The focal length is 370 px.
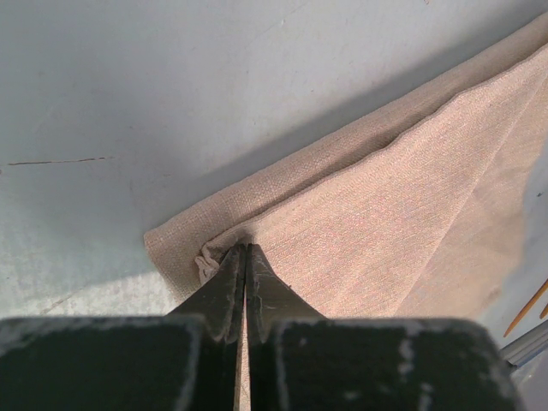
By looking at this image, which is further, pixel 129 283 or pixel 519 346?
pixel 519 346

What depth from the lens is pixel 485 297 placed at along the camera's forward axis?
353 mm

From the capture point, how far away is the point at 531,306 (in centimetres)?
47.5

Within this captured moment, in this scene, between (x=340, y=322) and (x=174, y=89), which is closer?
(x=340, y=322)

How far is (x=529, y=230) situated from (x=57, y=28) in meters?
0.392

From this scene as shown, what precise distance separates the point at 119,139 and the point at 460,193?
7.26 inches

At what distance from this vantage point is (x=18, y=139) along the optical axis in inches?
3.56

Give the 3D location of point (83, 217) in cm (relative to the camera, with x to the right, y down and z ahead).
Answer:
(-5.9, 0.4, 10.9)

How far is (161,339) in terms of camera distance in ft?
0.107

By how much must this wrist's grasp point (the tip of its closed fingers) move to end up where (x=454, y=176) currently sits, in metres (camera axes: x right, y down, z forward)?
(0.108, -0.034, 0.054)

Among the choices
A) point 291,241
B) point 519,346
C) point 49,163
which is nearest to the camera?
point 49,163

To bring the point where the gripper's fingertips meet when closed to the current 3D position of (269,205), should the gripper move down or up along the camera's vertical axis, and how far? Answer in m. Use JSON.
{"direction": "up", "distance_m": 0.018}

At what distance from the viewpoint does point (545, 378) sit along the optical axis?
722 millimetres

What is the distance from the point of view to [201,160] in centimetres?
12.4

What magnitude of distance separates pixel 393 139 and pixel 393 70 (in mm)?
29

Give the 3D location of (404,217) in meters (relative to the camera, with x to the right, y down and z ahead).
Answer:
(0.068, 0.007, 0.198)

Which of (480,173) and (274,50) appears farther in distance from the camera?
(480,173)

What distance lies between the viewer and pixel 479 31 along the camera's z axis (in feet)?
0.578

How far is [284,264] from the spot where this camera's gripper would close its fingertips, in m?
0.025

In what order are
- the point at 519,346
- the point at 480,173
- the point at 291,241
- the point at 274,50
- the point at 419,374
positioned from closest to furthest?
the point at 419,374 < the point at 274,50 < the point at 291,241 < the point at 480,173 < the point at 519,346

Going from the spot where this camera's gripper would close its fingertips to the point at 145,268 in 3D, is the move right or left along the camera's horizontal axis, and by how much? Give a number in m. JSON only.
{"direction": "left", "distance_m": 0.035}

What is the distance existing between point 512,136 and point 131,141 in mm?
224

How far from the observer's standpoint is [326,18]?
0.416 ft

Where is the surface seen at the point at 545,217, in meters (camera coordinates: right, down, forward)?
(0.250, 0.011, 0.354)

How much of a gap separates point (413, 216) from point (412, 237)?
1.6 cm

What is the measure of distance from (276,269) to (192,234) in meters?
0.048

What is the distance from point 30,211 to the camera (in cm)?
10.0
